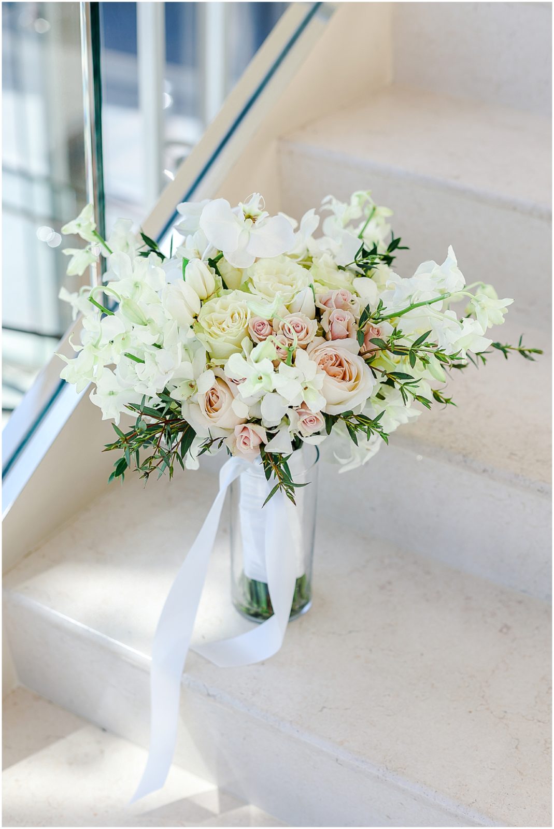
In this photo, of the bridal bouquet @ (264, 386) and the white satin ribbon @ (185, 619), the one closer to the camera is the bridal bouquet.
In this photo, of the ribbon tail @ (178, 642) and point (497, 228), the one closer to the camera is the ribbon tail @ (178, 642).
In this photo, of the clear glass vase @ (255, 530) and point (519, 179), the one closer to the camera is the clear glass vase @ (255, 530).
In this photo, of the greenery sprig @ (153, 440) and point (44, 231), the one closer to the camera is the greenery sprig @ (153, 440).
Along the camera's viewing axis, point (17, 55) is 1.6 m out.
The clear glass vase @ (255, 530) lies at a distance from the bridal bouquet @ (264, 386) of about 0.3 m.
